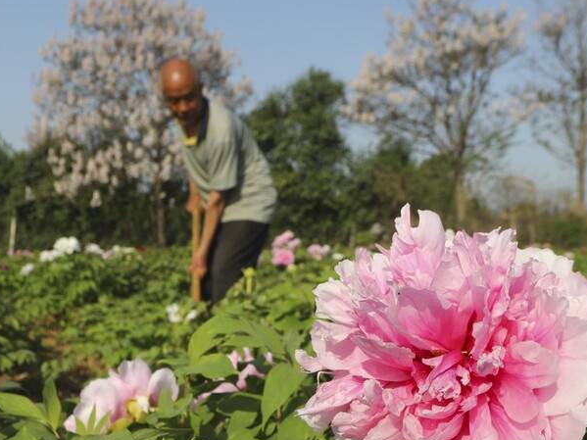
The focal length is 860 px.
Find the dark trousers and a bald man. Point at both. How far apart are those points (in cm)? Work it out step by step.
Dark trousers: at (231, 255), depth ≈ 433.7 cm
Bald man: at (220, 179), depth ≈ 423.1 cm
Offset in the image plane ≈ 37.1 cm
Depth offset = 433.7 − 423.1 = 10.6 cm
Distance = √(offset in the image plane² + depth offset²) = √(37.1² + 10.6²) = 38.6 cm
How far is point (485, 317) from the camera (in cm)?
126.2
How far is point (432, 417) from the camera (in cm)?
126.7
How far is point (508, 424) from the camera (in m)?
1.271
